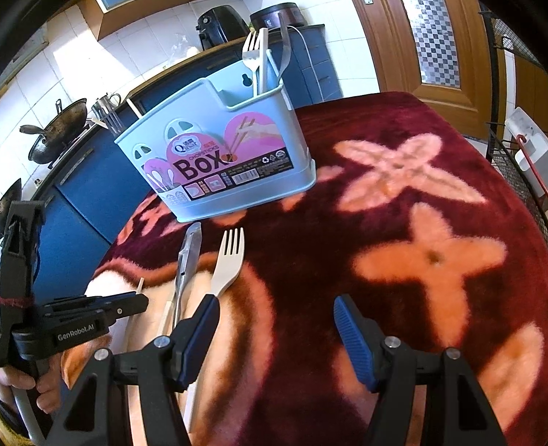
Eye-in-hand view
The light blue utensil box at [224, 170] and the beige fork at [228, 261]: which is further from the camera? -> light blue utensil box
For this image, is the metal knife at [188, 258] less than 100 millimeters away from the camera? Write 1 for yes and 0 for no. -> 0
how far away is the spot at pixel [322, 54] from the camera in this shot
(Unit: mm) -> 1112
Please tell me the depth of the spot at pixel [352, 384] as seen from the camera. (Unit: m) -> 0.087
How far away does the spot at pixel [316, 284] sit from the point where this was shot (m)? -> 0.139
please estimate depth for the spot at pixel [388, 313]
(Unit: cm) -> 10.6
